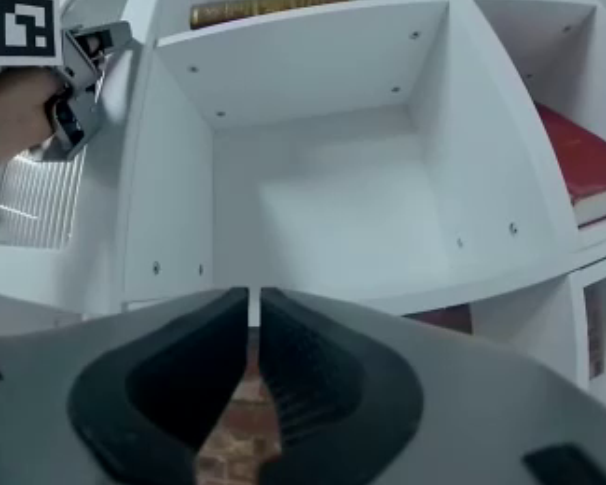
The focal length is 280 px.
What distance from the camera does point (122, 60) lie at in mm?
243

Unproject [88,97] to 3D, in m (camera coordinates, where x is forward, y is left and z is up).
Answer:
(0.200, 0.209, 0.130)

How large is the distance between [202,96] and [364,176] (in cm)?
30.1

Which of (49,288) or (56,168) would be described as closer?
(49,288)

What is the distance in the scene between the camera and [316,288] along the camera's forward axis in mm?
464

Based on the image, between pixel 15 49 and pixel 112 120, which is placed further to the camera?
pixel 112 120

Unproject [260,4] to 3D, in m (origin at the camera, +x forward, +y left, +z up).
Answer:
(0.258, 0.045, 0.284)

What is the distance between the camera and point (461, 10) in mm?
242

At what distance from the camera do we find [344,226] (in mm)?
467

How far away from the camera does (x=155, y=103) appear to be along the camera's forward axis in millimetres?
279

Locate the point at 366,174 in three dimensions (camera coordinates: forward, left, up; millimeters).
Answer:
(471, -110, 112)

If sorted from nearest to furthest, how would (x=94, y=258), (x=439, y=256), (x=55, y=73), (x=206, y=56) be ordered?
(x=55, y=73) < (x=94, y=258) < (x=206, y=56) < (x=439, y=256)

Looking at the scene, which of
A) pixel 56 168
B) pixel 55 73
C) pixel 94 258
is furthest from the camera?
pixel 56 168

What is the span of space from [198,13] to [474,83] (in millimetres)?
346

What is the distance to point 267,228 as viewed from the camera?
1.557 ft

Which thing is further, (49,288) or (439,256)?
(439,256)

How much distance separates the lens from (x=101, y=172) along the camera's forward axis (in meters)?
0.229

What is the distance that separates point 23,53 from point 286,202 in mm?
408

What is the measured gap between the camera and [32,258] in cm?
22.5

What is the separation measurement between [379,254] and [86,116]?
0.438 meters

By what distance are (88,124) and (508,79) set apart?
1.405 feet

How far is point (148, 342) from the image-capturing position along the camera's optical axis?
7.0 centimetres

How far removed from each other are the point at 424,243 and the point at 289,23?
1.249ft
